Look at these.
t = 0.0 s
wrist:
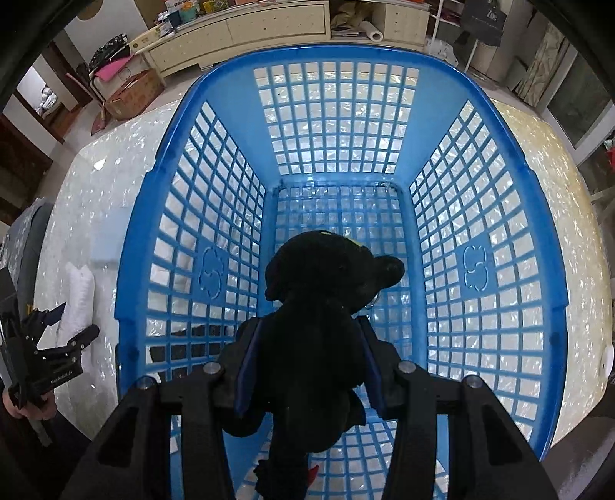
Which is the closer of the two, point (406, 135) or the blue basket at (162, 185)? That's the blue basket at (162, 185).
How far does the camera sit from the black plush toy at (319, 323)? The camera is 9.6 centimetres from the black plush toy at (319, 323).
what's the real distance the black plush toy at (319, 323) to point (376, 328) Just about 9.2 centimetres.
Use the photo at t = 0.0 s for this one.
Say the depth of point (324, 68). 10.8 centimetres from the camera.
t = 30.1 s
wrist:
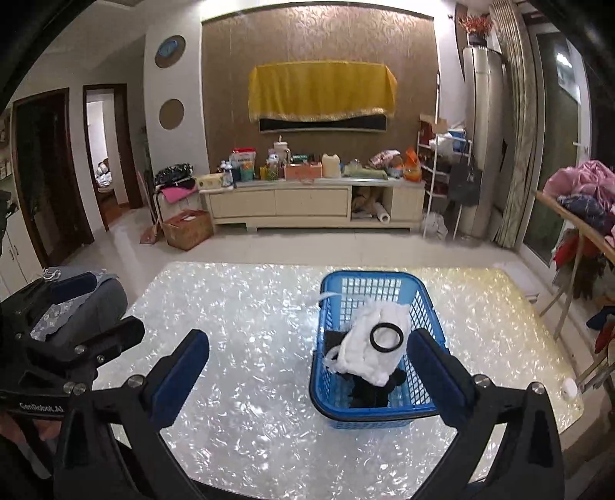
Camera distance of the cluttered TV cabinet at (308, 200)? 170.4 centimetres, roughly.
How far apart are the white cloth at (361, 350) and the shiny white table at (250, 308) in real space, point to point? 32.2 centimetres or so.
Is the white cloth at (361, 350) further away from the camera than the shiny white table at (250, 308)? No.
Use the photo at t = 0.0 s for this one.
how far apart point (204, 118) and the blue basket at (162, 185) Just about 5.6 centimetres.
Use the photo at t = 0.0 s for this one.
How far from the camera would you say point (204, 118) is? Its depth is about 10.8 centimetres.
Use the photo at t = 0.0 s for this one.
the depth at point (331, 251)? The camera is 10.1 centimetres from point (331, 251).
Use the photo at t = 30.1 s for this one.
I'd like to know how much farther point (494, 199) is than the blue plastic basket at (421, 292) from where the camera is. About 116.1 centimetres further away.
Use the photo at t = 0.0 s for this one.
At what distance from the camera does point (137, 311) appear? Around 6.9 centimetres.
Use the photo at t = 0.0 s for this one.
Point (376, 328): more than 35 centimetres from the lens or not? No.
